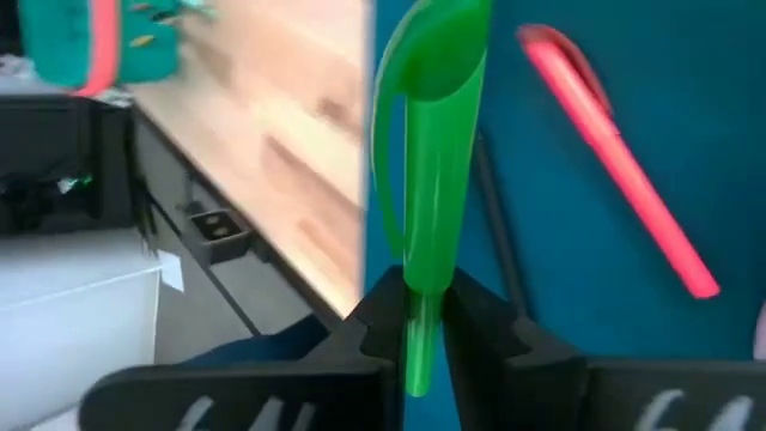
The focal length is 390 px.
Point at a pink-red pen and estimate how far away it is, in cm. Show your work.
Position in the image: (616, 156)
Opposite edges: (535, 24), (715, 295)
Size in the image = √((715 - 535)² + (295 - 24)²) = 325 px
True size ≈ 14.9 cm
Distance = focal length × true size / size in the image = 390 × 14.9 / 325 = 17.9 cm
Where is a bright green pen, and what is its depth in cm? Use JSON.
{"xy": [433, 143], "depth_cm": 7.4}
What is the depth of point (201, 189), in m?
0.46
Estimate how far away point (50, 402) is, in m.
2.68
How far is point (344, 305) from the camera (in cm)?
33.1
